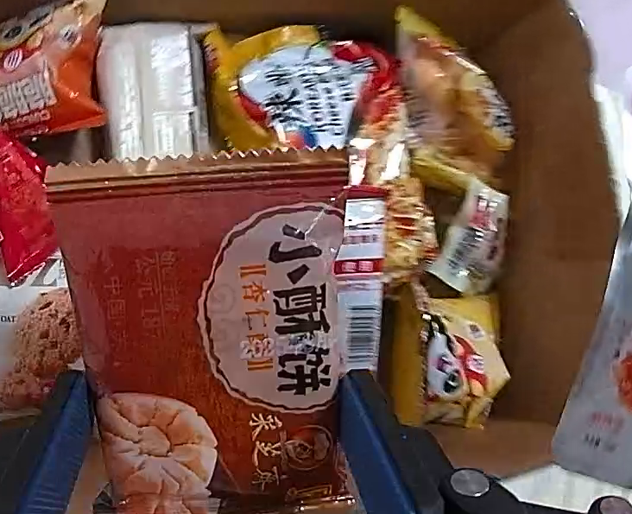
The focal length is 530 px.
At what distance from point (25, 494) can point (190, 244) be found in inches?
2.23

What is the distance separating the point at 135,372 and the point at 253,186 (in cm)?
4.6

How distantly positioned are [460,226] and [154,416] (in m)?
0.241

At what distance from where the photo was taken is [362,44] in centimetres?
30.9

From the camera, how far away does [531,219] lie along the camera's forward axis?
12.72 inches

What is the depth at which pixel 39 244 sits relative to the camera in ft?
0.742

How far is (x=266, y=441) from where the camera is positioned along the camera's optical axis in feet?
0.373

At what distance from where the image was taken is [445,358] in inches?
11.41

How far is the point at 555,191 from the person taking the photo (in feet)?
1.002

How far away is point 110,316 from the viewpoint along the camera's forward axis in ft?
0.333

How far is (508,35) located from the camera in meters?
0.326

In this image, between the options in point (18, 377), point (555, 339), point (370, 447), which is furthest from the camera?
point (555, 339)

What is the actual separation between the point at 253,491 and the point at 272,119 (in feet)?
0.680

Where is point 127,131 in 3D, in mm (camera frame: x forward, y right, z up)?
(252, -95, 64)

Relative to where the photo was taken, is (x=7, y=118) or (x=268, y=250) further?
(x=7, y=118)

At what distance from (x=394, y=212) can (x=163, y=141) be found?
0.424 feet

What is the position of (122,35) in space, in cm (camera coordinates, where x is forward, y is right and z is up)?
(26.0, -10.3, 12.3)

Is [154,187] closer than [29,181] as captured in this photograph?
Yes

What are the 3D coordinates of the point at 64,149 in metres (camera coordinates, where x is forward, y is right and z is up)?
(0.250, -0.130, 0.057)

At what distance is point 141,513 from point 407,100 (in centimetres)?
27.7

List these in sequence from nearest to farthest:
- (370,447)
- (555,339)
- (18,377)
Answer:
(370,447) < (18,377) < (555,339)

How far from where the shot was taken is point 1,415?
220 millimetres

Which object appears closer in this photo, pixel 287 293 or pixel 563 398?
pixel 287 293
